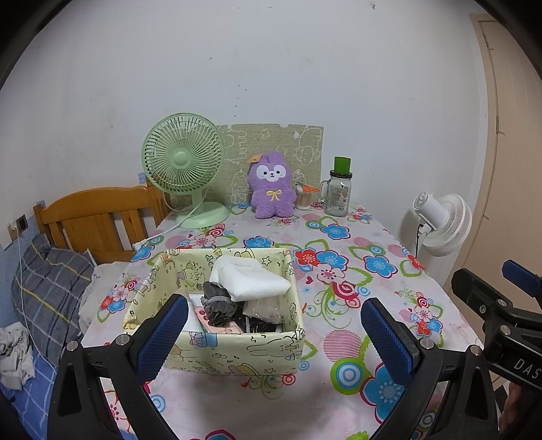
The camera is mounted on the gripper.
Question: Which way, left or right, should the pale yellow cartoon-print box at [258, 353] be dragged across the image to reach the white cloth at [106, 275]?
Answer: left

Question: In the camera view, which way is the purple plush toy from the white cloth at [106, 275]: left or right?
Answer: right

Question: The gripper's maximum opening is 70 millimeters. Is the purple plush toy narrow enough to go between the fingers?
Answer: no

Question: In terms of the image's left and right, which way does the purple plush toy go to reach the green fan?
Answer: left

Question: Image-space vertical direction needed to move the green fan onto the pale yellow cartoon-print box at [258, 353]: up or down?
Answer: down

